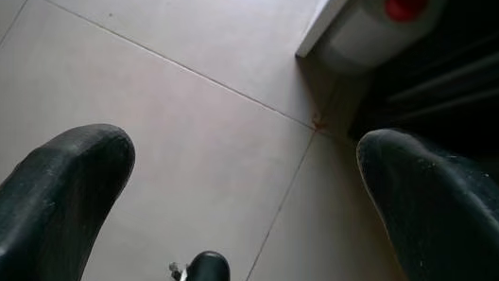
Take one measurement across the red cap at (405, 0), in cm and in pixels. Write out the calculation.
True size ≈ 4.6 cm
Edge pixels: (385, 0), (428, 0)
Size in pixels = 428 - 385 = 43 px
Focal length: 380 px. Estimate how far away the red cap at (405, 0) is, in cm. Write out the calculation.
Depth = focal length * true size / size in pixels = 380 * 4.6 / 43 = 40.7 cm
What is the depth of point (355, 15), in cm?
47.3
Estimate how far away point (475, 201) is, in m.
0.063
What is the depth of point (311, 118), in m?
0.648
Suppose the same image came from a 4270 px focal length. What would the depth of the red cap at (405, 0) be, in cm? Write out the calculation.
Depth = focal length * true size / size in pixels = 4270 * 4.6 / 43 = 456.8 cm
